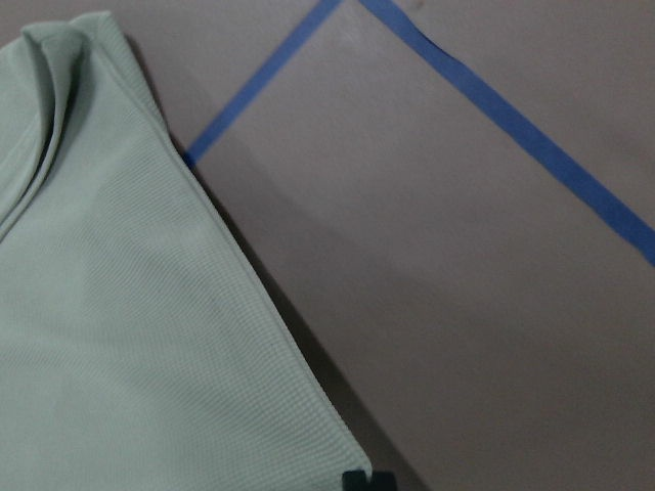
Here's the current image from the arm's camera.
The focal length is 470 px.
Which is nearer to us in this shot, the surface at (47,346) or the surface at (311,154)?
The surface at (311,154)
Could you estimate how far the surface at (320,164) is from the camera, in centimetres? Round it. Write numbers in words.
Twenty-three centimetres
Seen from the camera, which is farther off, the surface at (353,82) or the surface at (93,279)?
The surface at (93,279)
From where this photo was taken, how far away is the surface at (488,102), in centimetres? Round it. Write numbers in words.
Twenty-one centimetres
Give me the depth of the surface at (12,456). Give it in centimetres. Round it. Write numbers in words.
Twenty-eight centimetres
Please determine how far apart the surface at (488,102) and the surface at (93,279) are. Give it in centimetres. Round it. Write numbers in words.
Twenty-two centimetres
